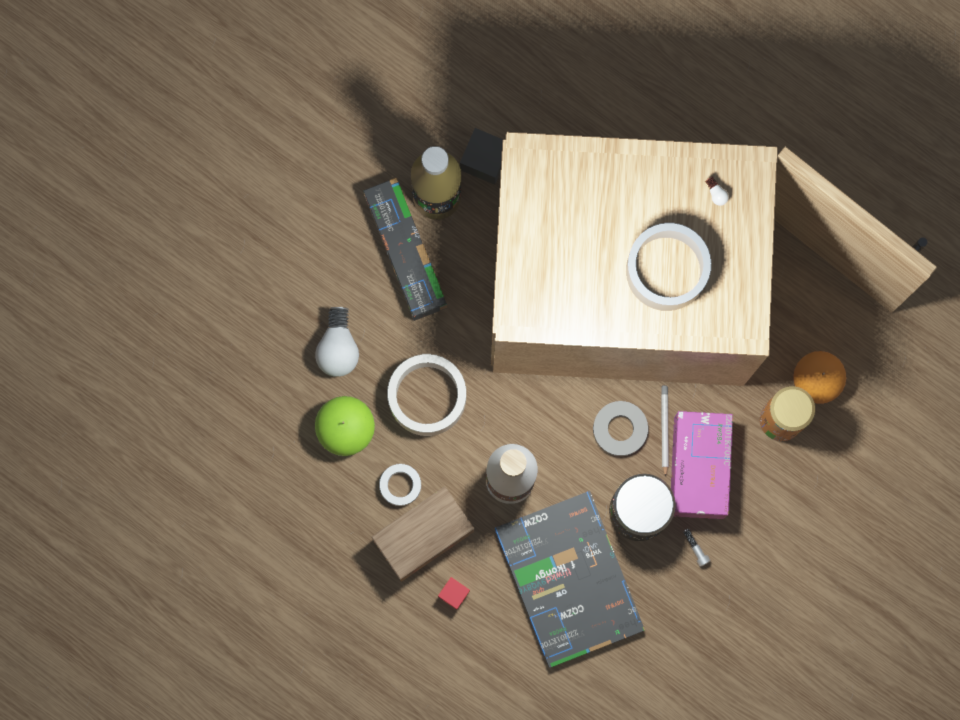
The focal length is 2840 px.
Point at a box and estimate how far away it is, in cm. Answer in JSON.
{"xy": [405, 249], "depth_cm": 348.2}
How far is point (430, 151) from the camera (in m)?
3.302
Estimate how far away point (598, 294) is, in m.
3.218
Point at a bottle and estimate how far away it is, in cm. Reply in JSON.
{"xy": [436, 184], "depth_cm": 335.8}
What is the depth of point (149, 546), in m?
3.474
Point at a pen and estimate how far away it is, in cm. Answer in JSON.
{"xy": [664, 427], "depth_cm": 348.7}
